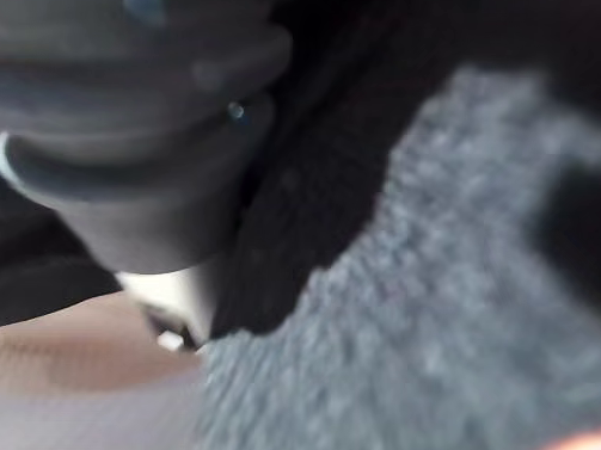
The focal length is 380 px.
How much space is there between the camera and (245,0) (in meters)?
0.050

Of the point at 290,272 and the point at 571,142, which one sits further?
the point at 290,272

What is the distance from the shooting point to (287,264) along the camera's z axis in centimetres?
6.4

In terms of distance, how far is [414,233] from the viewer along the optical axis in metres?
0.049

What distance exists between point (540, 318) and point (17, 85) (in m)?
0.062

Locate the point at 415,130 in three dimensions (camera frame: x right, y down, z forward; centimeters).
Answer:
(1.7, -1.4, 5.5)

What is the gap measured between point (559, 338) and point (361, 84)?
0.164ft

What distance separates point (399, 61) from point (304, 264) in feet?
0.122

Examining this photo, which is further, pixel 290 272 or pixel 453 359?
pixel 290 272

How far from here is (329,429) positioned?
0.061 m

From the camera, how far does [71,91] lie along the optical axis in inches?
1.81

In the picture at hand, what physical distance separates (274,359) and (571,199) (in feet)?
0.144

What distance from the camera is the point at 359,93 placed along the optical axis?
0.216ft

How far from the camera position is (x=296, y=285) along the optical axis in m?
0.061

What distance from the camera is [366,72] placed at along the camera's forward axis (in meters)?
0.069

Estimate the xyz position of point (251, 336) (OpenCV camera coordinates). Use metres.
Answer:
(-0.008, 0.019, 0.065)

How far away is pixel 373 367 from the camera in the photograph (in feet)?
0.143

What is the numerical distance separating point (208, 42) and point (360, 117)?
2.7 cm

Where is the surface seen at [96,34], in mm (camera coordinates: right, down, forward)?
(-22, -21, 42)

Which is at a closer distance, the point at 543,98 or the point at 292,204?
the point at 543,98
